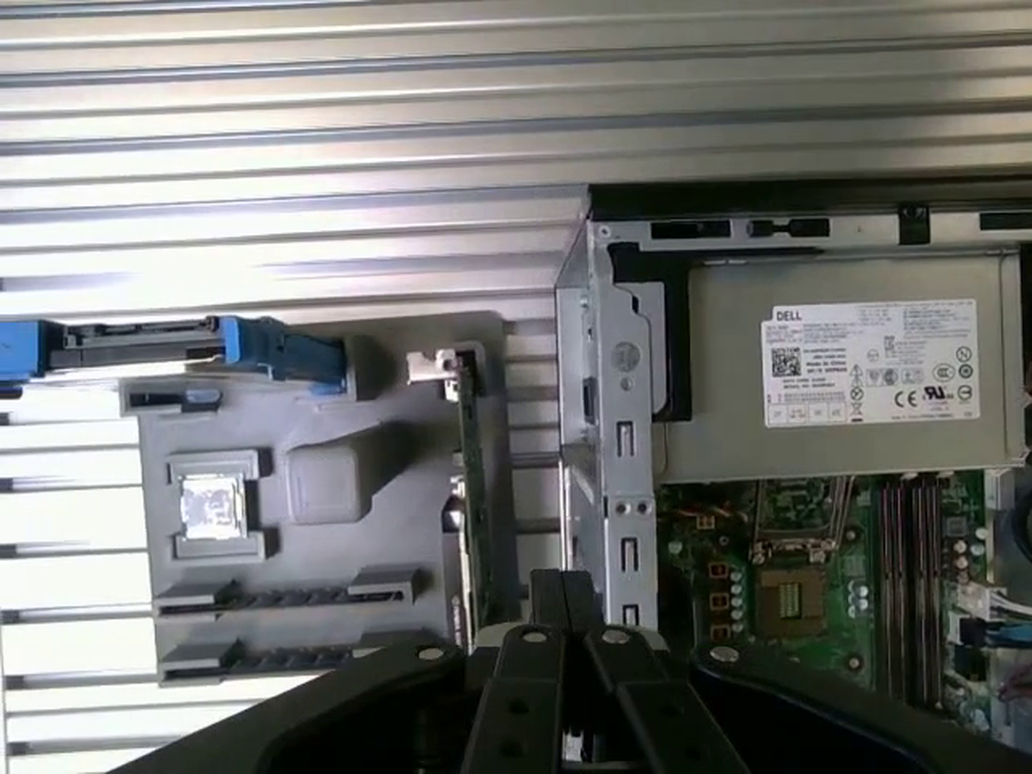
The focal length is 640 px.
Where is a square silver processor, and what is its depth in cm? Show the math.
Position in the image: (213, 507)
Edge pixels: (211, 476), (215, 539)
Size in pixels = √((215 - 211)² + (539 - 476)²) = 63 px
Physical size ≈ 3.6 cm
Depth = focal length × physical size / size in pixels = 640 × 3.6 / 63 = 36.6 cm
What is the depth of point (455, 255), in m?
0.38
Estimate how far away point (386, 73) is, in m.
0.38
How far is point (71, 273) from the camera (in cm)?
37.7
